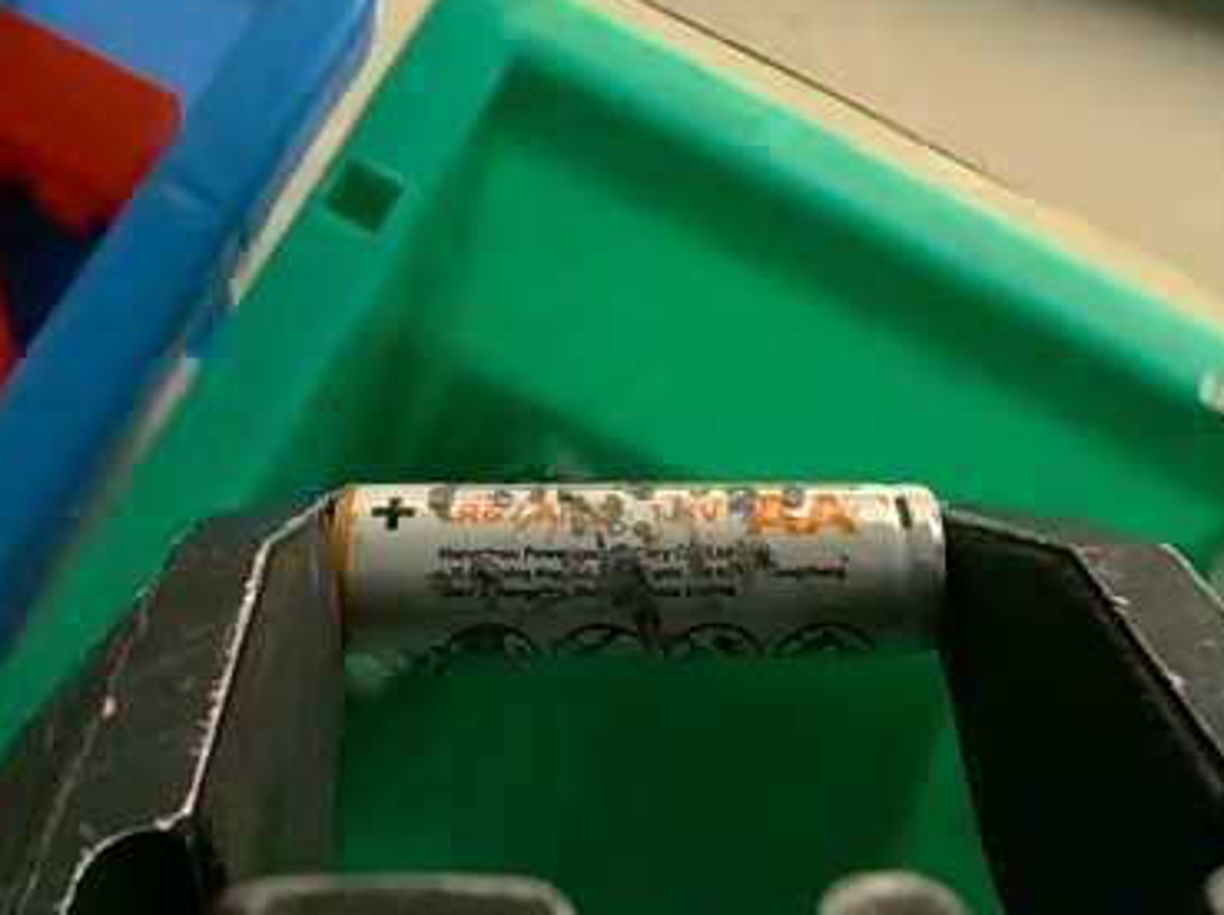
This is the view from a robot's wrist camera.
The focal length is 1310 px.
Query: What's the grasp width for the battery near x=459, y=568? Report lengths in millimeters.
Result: 13 millimeters.
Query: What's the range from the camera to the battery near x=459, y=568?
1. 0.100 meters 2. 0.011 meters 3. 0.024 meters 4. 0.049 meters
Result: 1
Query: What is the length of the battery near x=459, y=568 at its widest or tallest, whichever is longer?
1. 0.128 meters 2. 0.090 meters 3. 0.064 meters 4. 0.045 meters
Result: 4
